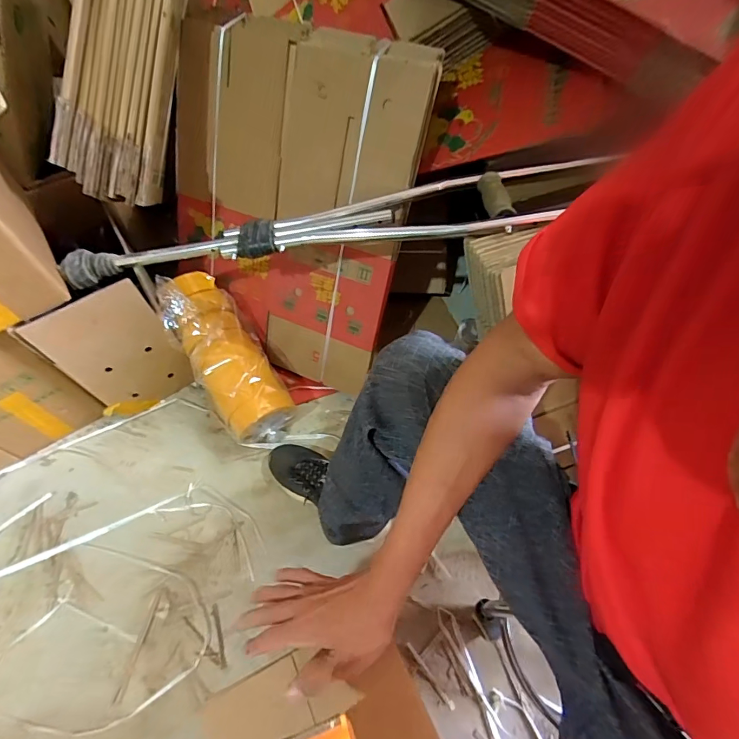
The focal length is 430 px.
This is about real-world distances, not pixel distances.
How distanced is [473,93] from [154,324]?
741 millimetres

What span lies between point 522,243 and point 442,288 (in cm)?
45.1

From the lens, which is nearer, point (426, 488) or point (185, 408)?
point (426, 488)

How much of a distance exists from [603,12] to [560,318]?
0.547 m

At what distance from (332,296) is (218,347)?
26.4 cm

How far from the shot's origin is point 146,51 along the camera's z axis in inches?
28.17

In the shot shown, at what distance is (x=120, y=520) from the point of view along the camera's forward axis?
86.8 centimetres

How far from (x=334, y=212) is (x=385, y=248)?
0.372ft

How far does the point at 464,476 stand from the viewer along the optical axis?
41.6 cm

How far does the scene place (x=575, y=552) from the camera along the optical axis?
42.0 centimetres

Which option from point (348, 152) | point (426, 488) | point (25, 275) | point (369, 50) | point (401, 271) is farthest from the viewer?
point (401, 271)

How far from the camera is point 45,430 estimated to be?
922mm

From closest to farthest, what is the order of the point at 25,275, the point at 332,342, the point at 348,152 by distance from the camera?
the point at 25,275
the point at 348,152
the point at 332,342

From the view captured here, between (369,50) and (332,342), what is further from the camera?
(332,342)

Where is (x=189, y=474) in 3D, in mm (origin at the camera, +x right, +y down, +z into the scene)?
(-379, 221, 909)

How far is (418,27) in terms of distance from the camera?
83.5cm

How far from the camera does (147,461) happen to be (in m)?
0.932

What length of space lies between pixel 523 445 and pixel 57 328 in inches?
29.45

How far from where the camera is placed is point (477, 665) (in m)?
0.719

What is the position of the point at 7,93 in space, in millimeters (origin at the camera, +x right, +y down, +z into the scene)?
(-692, -529, 825)

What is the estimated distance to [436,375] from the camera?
47.3cm

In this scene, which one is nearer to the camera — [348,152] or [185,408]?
[348,152]

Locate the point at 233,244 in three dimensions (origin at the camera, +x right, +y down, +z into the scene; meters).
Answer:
(-0.227, -0.209, 0.723)
